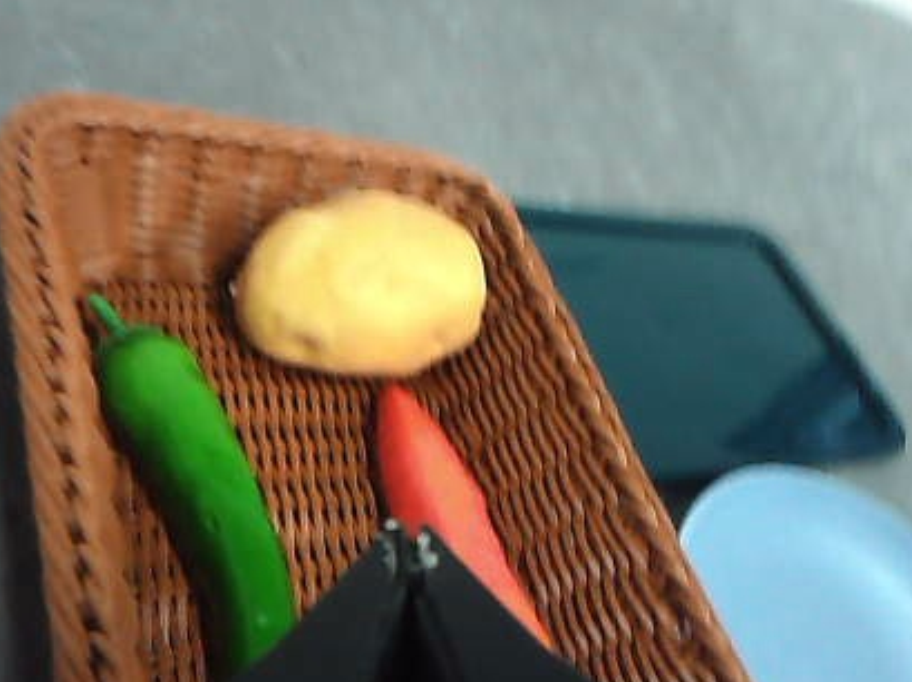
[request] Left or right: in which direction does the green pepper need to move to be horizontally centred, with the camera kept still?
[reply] right
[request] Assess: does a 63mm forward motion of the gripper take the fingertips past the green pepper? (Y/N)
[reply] N
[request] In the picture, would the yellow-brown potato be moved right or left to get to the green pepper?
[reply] left
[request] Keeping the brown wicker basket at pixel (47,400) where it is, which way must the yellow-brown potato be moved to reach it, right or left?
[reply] left
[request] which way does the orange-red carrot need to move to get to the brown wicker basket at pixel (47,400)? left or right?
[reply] left
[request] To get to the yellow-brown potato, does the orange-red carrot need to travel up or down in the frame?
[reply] up
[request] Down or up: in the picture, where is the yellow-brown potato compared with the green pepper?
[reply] up
